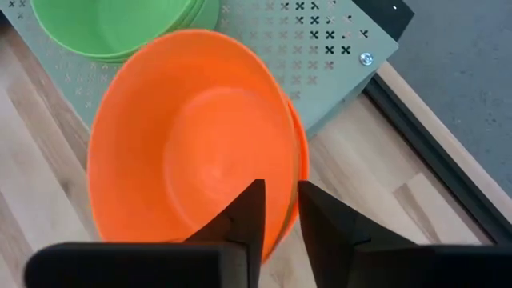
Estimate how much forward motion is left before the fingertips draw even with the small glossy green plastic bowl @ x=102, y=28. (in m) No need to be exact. 0.12
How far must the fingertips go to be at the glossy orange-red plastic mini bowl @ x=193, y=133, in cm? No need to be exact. 8
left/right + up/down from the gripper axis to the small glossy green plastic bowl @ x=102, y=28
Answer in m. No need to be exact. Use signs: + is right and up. (-0.13, 0.07)
